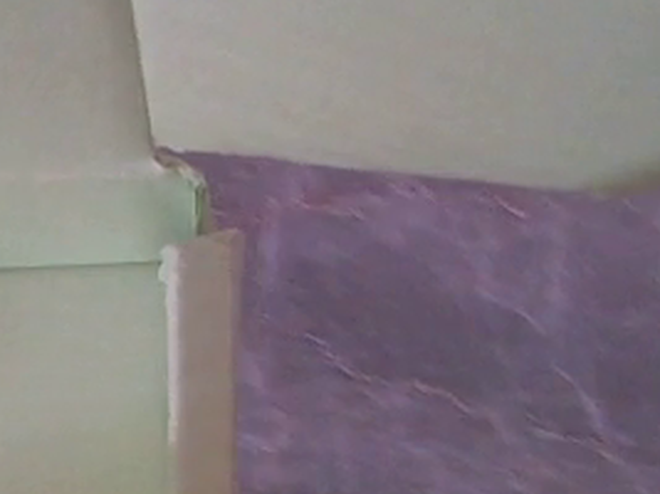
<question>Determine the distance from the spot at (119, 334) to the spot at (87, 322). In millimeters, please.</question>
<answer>4</answer>
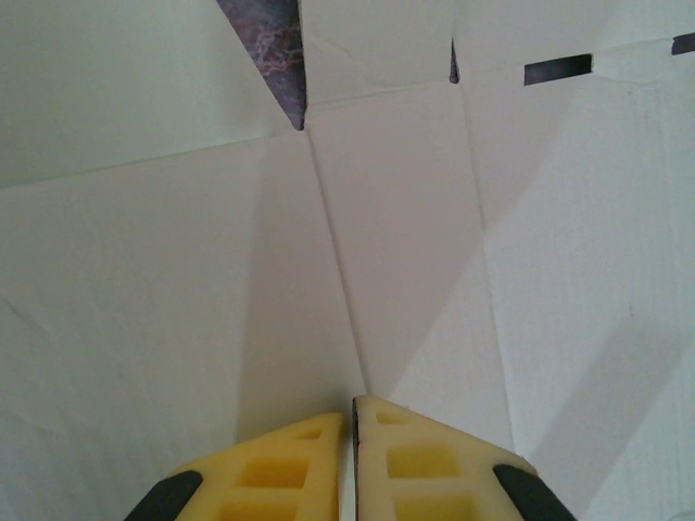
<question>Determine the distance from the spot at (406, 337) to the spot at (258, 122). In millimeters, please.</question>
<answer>56</answer>
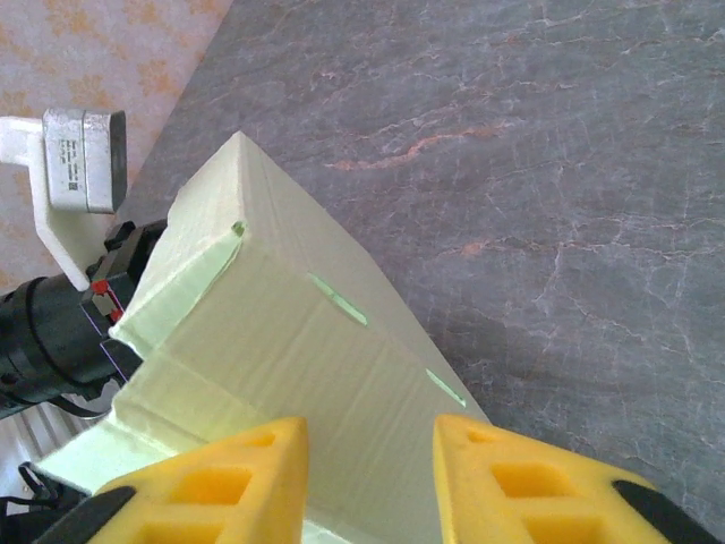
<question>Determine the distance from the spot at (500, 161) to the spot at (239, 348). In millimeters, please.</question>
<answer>299</answer>
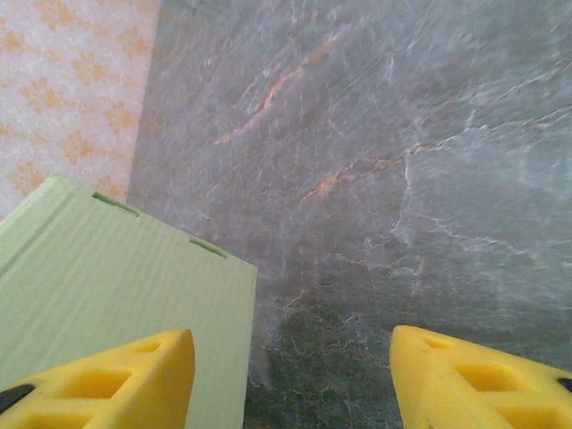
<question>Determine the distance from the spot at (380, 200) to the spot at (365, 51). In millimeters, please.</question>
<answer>97</answer>
